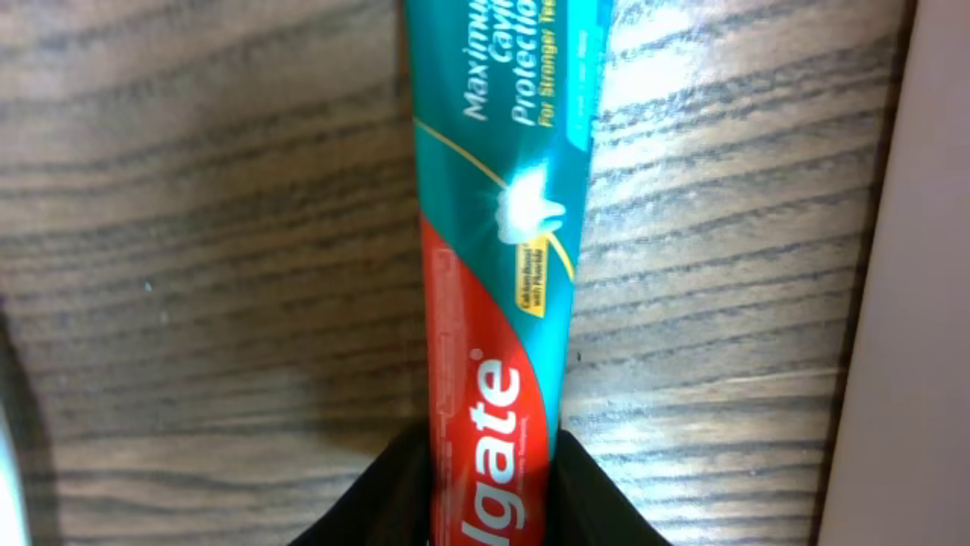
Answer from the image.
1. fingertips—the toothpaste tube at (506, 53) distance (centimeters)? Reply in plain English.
Straight-line range from the fingertips to the toothpaste tube at (506, 53): 7.0 cm.
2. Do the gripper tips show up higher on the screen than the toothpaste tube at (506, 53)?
No.
